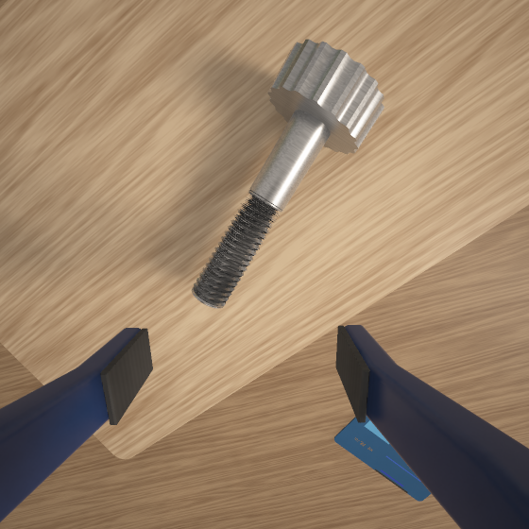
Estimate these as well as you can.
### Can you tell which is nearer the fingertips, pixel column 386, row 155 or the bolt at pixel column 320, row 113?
Closest is the bolt at pixel column 320, row 113.

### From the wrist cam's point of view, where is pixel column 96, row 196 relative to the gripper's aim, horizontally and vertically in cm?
You'd go 8.9 centimeters left and 5.8 centimeters up.

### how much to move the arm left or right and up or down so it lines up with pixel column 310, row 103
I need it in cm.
The move is 2.6 centimeters right and 9.3 centimeters up.

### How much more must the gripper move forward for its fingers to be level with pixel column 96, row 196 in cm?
6.5 centimeters forward.

